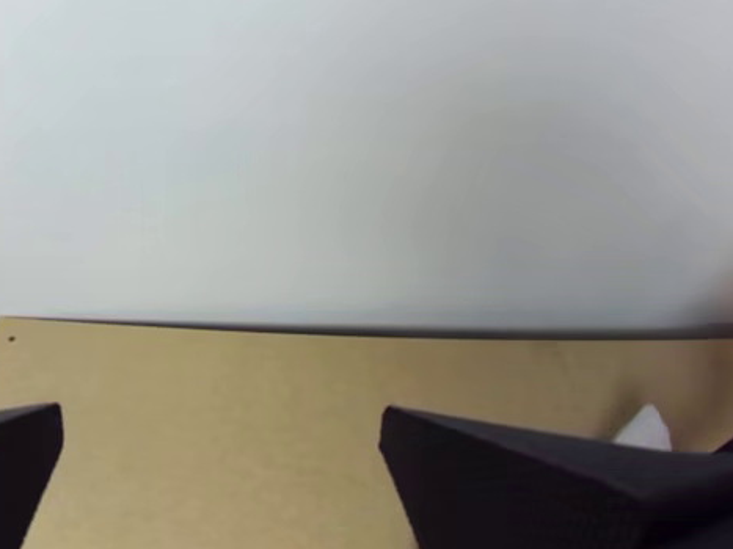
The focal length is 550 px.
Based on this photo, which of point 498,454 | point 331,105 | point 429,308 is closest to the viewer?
point 498,454

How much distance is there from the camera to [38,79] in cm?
30.2

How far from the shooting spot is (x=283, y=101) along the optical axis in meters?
0.360

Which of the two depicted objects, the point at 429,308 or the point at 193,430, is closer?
the point at 193,430

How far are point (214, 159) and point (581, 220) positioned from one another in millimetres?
349

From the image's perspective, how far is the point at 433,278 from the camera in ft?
1.748

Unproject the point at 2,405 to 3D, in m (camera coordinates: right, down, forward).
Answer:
(-0.324, 0.123, 0.402)

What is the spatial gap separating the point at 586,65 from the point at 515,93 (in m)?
0.066

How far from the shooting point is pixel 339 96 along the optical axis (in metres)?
0.366

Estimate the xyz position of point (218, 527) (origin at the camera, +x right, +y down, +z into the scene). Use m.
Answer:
(-0.109, 0.205, 0.391)

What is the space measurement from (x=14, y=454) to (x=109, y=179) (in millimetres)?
351

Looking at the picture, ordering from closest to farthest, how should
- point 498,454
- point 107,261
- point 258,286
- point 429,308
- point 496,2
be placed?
point 498,454 < point 496,2 < point 107,261 < point 258,286 < point 429,308

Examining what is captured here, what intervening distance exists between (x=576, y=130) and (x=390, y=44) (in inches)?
7.21

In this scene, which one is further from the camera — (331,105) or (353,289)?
(353,289)

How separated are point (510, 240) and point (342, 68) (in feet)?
0.805

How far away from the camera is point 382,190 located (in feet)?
1.441

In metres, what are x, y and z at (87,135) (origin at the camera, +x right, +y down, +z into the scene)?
(-0.197, -0.103, 0.346)

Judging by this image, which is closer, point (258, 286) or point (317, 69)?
point (317, 69)

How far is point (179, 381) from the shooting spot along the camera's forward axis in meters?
0.469

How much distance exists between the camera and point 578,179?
466 mm

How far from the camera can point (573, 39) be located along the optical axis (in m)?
0.359

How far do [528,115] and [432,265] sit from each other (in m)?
0.177

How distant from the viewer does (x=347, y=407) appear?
49.5 centimetres
